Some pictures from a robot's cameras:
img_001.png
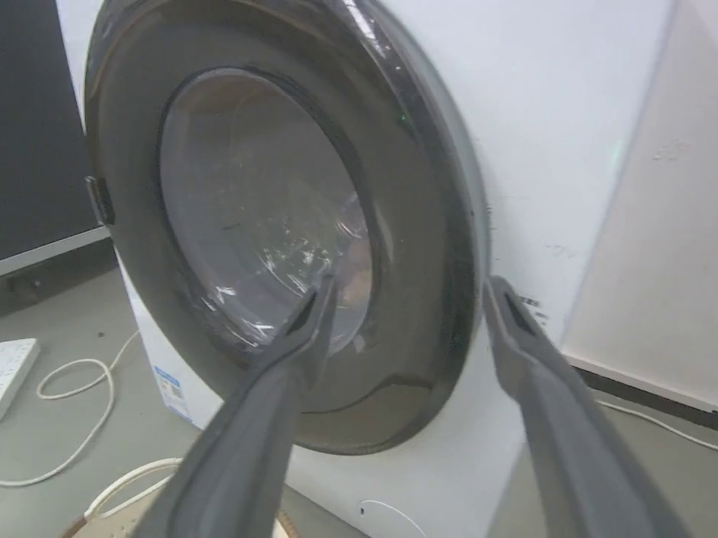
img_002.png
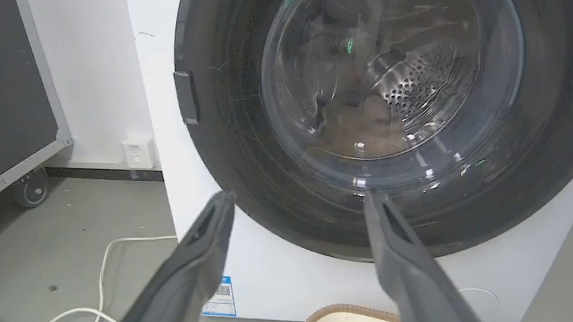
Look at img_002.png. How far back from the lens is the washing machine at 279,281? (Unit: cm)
Close to 56.5 cm.
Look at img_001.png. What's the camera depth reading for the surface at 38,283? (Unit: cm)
Its depth is about 111.4 cm.
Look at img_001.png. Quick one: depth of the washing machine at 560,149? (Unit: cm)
About 20.7 cm.
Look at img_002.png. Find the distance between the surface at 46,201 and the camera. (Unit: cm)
I'd say 110.2 cm.
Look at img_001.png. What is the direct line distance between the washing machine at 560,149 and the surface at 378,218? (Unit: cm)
It comes to 12.6 cm.
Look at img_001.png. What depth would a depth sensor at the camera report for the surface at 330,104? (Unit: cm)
About 25.3 cm from the camera.
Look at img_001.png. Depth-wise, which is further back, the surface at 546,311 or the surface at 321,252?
Looks like the surface at 321,252.
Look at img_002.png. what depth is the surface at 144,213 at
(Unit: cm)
It's roughly 100.7 cm from the lens.
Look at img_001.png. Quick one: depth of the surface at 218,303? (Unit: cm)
49.3 cm from the camera.
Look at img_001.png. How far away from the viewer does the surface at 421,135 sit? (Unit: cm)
21.0 cm from the camera.
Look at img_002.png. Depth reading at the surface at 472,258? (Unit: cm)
The surface at 472,258 sits about 49.5 cm away.
